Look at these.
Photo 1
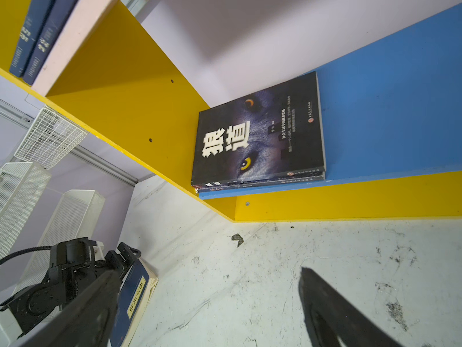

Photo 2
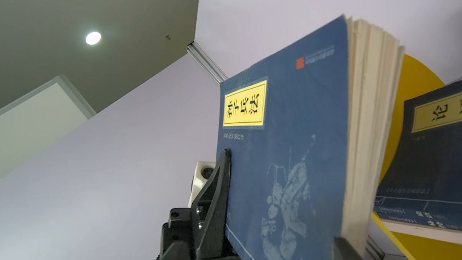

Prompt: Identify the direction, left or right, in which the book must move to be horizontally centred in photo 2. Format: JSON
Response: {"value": "left"}

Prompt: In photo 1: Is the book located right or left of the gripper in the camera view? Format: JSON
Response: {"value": "left"}

